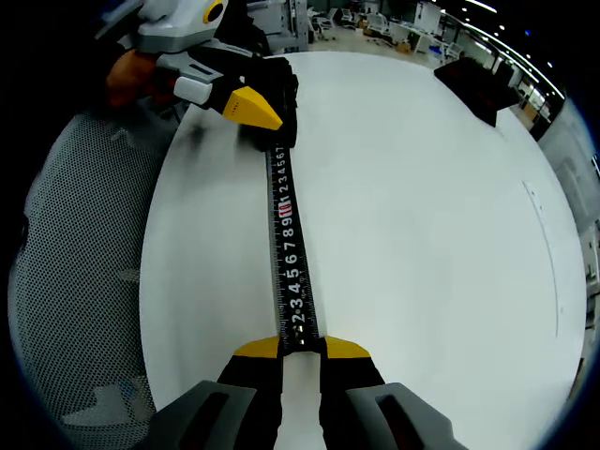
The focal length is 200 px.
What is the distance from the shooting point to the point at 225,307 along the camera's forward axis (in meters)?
0.137

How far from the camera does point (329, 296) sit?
136 millimetres

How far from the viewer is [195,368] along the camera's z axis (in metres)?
0.118

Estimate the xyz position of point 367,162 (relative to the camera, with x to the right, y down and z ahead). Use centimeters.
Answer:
(6.3, -7.3, 17.5)

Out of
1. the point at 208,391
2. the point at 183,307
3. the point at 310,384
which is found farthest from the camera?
the point at 183,307

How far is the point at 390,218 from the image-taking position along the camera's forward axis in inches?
6.08

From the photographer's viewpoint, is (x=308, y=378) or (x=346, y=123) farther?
(x=346, y=123)

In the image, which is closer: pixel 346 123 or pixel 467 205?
pixel 467 205

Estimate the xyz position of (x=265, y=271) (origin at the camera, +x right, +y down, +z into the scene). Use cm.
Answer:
(-2.7, 2.4, 14.5)

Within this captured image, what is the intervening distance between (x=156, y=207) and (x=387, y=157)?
0.825 feet

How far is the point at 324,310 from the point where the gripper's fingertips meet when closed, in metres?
0.018

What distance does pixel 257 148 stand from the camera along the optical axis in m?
0.188

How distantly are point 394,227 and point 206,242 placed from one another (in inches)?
6.20

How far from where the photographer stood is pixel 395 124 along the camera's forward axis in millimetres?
195

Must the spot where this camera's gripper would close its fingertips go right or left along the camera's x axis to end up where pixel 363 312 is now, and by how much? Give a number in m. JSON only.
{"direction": "right", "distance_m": 0.040}

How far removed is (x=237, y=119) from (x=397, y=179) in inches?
6.13

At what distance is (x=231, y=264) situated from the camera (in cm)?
14.8

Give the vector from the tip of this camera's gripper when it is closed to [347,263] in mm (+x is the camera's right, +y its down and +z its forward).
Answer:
(29, -43, 18)

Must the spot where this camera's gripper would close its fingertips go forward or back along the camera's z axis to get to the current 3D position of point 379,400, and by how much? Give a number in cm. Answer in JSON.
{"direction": "back", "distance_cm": 8.0}

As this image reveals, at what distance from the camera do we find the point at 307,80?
0.767ft

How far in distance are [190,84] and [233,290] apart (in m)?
0.174

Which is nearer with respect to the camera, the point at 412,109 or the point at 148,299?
the point at 148,299

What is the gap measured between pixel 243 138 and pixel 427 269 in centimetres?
22.4

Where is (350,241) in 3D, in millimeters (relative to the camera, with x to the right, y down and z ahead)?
(37, 2, 149)

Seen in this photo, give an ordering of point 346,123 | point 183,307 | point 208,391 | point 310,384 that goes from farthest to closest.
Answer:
point 346,123 → point 183,307 → point 310,384 → point 208,391

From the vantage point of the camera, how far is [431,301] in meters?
0.130

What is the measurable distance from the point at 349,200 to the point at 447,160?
0.147 m
